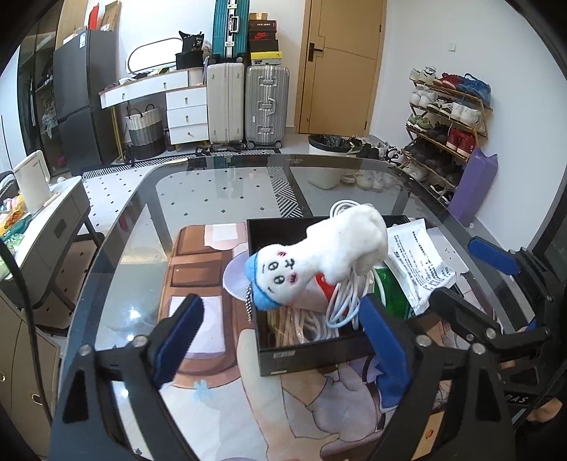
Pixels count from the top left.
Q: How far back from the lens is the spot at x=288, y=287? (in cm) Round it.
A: Around 12 centimetres.
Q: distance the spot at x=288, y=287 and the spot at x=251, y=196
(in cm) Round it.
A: Best guess: 28 centimetres.
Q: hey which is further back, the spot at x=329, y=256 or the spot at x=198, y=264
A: The spot at x=198, y=264 sits farther back.
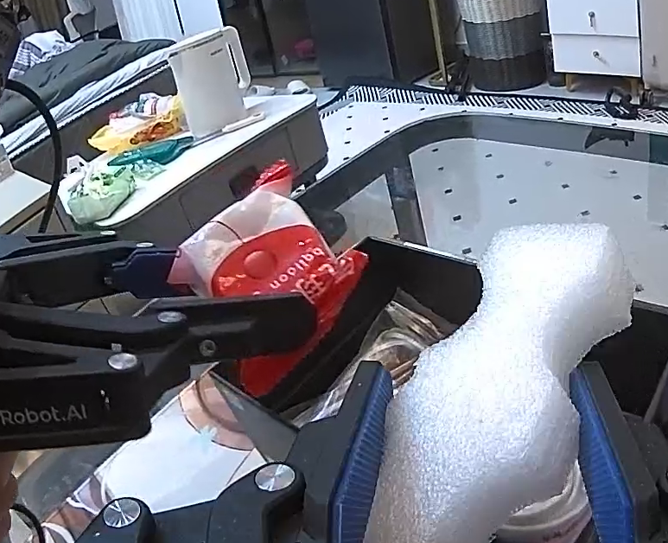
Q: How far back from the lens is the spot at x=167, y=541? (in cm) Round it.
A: Around 8 centimetres.
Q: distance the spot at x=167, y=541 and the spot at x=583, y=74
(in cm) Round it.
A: Best guess: 214 centimetres.
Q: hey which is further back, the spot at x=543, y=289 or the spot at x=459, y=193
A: The spot at x=459, y=193 sits farther back.
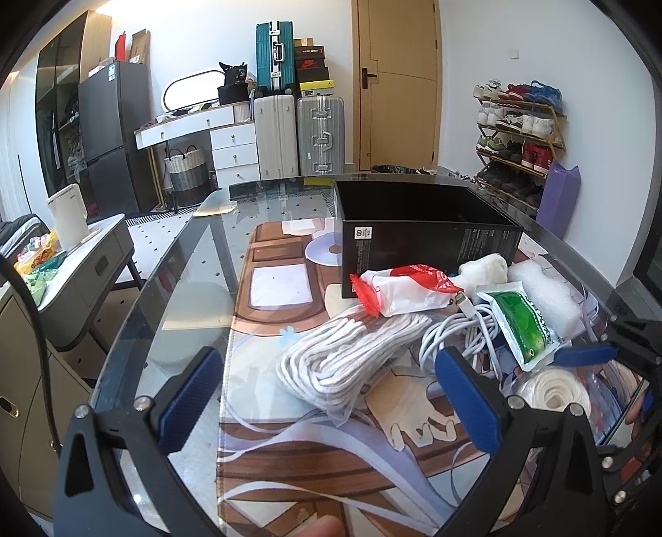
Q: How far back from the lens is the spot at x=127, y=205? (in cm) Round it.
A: Around 159 centimetres.
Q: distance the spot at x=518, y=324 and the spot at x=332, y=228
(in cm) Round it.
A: Best guess: 26 centimetres.
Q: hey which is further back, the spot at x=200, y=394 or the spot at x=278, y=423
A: The spot at x=278, y=423 sits farther back.
